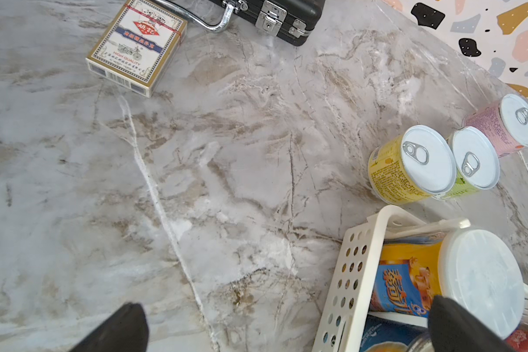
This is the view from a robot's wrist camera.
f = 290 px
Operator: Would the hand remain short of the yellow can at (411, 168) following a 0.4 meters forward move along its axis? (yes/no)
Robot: no
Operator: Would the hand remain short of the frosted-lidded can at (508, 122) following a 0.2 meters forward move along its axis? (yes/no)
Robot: yes
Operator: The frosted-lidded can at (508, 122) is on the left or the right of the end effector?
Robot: right
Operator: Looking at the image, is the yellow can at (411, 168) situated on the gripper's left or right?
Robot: right
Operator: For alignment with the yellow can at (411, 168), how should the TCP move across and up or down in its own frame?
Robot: 0.130 meters right, then 0.070 meters down
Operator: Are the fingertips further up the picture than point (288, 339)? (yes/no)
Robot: yes
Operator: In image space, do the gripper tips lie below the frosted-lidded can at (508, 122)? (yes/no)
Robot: yes
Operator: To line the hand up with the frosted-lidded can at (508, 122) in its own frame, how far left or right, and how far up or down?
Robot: 0.298 meters right, then 0.063 meters down
